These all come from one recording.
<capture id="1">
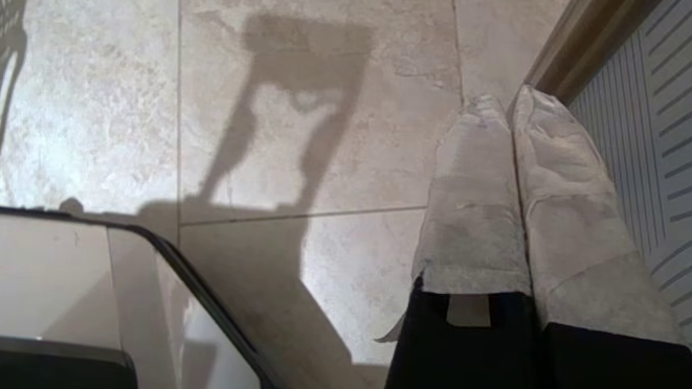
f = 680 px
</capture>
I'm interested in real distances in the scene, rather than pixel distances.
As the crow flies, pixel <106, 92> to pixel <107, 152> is 0.070 m.
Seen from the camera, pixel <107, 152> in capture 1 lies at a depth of 0.800 m.
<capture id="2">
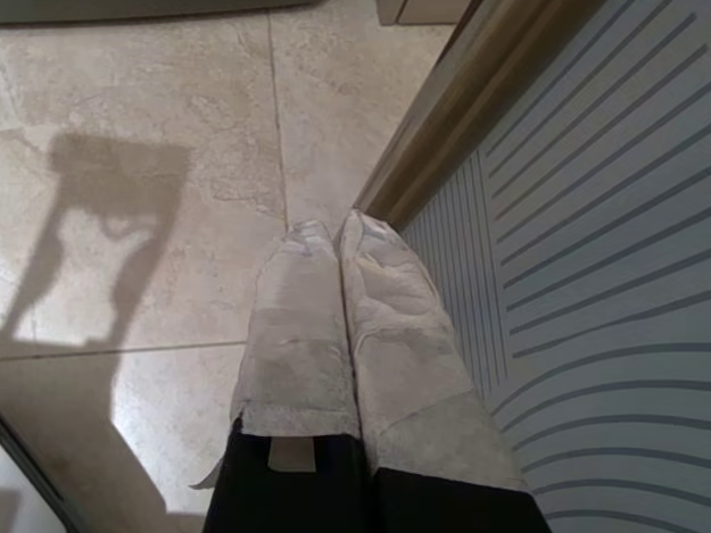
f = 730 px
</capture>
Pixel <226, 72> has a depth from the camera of 0.818 m.
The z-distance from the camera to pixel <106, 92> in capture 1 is 0.810 m.
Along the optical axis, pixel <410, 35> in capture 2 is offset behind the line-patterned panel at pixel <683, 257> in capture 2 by 0.642 m.
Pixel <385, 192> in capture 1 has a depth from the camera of 0.769 m.
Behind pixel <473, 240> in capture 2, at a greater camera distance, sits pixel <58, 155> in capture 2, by 0.382 m.
